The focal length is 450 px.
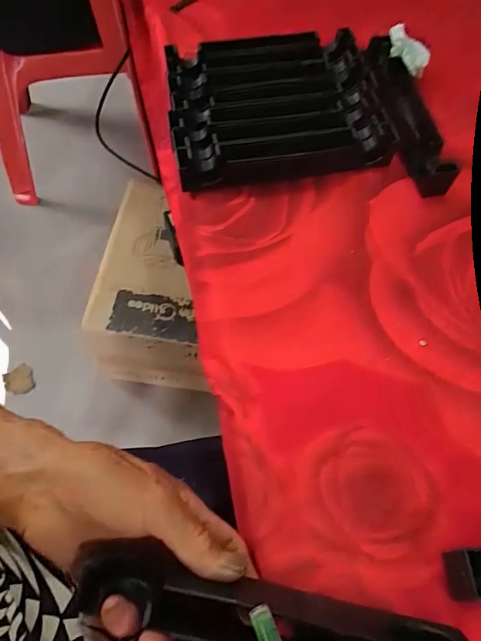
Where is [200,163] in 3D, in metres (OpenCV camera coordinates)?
(-0.037, -0.142, 0.409)

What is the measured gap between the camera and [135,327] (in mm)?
688

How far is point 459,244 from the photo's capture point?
0.396 metres

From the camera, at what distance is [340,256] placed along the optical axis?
38.4 cm

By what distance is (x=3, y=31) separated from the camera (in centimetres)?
74.6

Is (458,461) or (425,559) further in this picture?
(458,461)

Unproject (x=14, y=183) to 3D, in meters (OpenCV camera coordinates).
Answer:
(-0.513, -0.310, 1.026)

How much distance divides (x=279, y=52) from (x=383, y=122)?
5.52 inches

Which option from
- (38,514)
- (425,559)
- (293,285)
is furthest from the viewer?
(293,285)

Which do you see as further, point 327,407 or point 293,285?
point 293,285

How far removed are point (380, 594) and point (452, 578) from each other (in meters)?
0.043

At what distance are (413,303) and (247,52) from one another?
1.042 feet

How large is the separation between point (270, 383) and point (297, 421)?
0.034 meters

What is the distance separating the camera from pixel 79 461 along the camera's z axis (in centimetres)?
23.8

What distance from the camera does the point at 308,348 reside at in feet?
1.118

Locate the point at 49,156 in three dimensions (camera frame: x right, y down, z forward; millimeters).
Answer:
(-525, -451, 1245)

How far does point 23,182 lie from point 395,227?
0.912 m

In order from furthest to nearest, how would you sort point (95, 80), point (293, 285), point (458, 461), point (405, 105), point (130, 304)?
1. point (95, 80)
2. point (130, 304)
3. point (405, 105)
4. point (293, 285)
5. point (458, 461)

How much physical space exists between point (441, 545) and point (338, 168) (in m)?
0.322

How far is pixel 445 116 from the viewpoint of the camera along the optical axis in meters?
0.500

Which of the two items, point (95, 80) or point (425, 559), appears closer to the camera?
point (425, 559)

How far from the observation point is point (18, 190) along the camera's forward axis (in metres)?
1.039

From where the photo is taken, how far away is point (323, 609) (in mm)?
243
